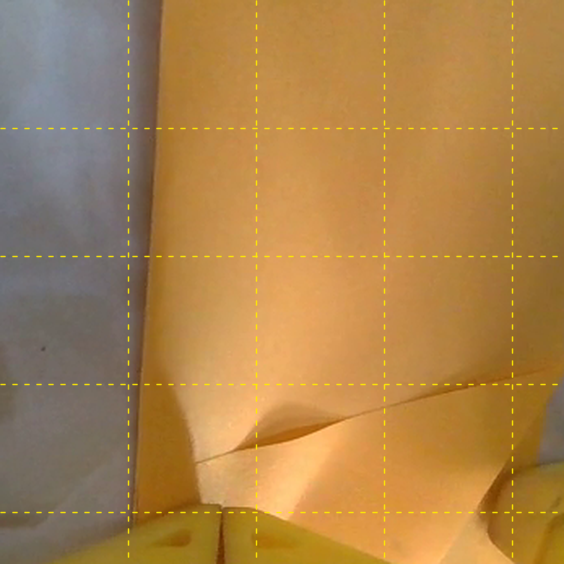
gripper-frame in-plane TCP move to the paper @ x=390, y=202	3 cm to the right / 4 cm up.
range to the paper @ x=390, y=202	10 cm.
